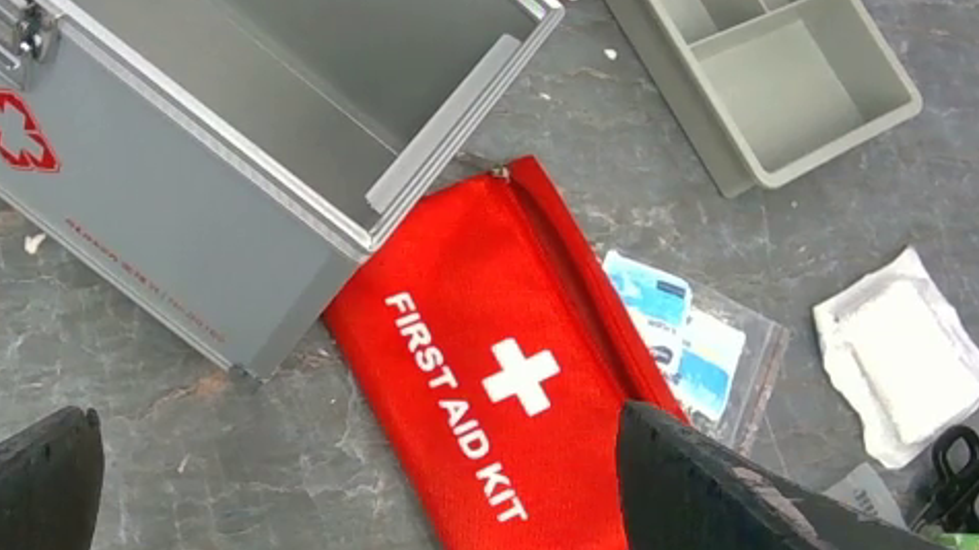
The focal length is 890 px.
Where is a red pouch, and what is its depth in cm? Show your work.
Position in the image: (483, 330)
Endpoints: (396, 451), (633, 330)
Size in pixels = sqrt((633 - 396)**2 + (451 - 330)**2) = 266 px
Real size ~ 12.5 cm
Distance from the camera = focal length * real size / size in pixels = 890 * 12.5 / 266 = 41.8 cm
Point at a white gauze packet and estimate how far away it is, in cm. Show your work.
Position in the image: (914, 373)
Endpoints: (847, 291), (946, 428)
Size in pixels = sqrt((946 - 847)**2 + (428 - 291)**2) = 169 px
Real size ~ 8.8 cm
Distance from the camera = focal length * real size / size in pixels = 890 * 8.8 / 169 = 46.3 cm
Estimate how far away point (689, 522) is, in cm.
11.3
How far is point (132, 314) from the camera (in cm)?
38.1
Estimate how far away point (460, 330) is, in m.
0.409
